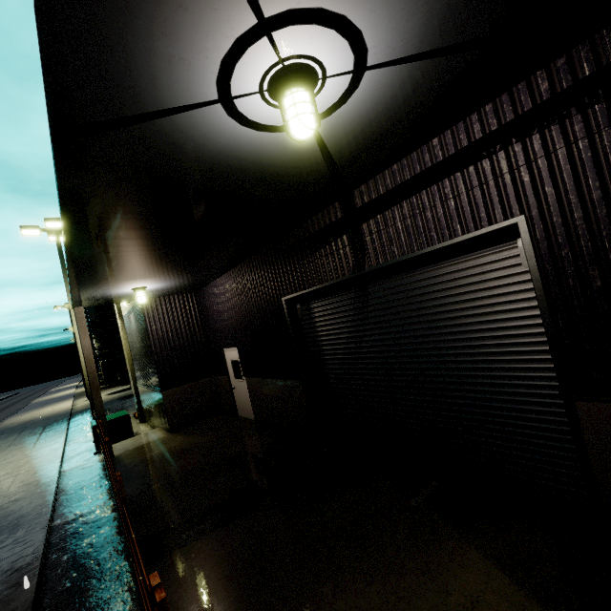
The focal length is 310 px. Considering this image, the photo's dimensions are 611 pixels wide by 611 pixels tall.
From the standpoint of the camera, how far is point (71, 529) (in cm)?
668

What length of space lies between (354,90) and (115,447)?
12785 millimetres

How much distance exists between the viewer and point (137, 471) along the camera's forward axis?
8070 mm

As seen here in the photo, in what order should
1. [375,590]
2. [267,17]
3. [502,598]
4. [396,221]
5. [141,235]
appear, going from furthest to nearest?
[141,235] → [396,221] → [375,590] → [502,598] → [267,17]

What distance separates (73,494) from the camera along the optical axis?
8539 millimetres

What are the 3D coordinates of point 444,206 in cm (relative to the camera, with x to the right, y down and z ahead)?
(185, -132, 407)

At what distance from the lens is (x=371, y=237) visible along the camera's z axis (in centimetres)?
508

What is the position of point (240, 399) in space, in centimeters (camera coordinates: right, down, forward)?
(-231, 332, 1077)

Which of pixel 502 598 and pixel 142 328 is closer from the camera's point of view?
pixel 502 598

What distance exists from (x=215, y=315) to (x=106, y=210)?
24.1ft

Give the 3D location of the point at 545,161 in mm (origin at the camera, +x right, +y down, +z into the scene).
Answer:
(2507, -1500, 3189)

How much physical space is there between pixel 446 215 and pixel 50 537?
991cm

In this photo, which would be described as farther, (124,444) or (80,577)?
(124,444)

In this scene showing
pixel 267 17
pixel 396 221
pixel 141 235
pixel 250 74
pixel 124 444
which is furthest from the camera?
pixel 124 444

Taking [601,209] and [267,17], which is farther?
[601,209]

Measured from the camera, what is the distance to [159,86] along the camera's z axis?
88.4 inches

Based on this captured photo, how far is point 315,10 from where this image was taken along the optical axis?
6.40ft

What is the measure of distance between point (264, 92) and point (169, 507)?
22.8ft

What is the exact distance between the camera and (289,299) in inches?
292

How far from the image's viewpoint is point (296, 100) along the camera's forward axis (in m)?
2.42

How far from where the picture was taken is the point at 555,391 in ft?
12.1

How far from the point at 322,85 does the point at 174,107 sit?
1.25 metres

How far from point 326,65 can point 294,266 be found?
460 centimetres
